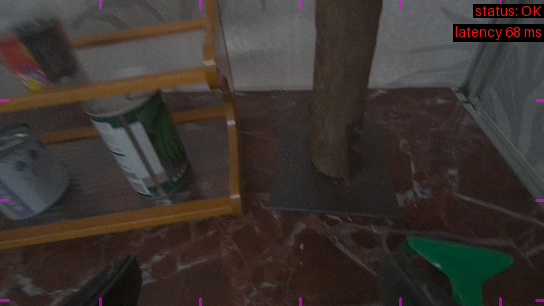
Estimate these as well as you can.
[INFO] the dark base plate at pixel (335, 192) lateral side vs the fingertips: right
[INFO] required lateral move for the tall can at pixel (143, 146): left
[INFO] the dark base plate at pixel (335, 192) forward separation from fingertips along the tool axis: 17 centimetres
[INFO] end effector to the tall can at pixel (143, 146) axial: 16 centimetres
